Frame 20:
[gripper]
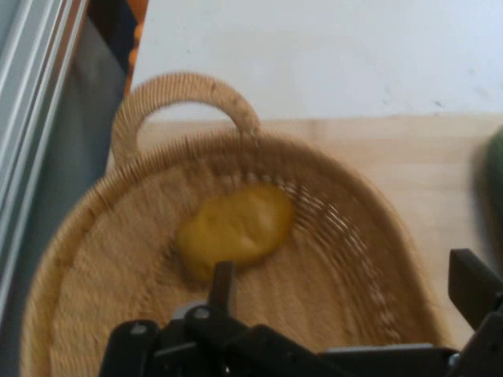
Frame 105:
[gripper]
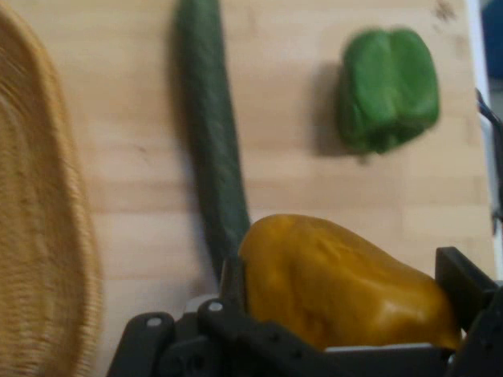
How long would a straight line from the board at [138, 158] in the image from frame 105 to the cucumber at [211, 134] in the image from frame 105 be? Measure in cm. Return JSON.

{"estimate_cm": 6.7}

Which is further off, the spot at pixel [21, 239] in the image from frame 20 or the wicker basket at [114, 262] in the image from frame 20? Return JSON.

{"estimate": "spot at pixel [21, 239] in the image from frame 20"}

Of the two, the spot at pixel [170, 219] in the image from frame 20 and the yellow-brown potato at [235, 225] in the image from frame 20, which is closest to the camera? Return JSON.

{"estimate": "yellow-brown potato at [235, 225] in the image from frame 20"}

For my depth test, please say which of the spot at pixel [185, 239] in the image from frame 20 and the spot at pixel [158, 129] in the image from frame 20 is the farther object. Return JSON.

{"estimate": "spot at pixel [158, 129] in the image from frame 20"}

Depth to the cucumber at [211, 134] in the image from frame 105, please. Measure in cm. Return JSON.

{"estimate_cm": 34.7}

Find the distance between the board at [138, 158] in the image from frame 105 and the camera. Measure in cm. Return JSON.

{"estimate_cm": 37.4}

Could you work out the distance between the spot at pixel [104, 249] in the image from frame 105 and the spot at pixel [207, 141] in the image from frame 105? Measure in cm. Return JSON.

{"estimate_cm": 11.1}

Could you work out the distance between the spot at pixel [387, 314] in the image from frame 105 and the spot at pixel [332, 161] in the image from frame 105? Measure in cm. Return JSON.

{"estimate_cm": 24.6}

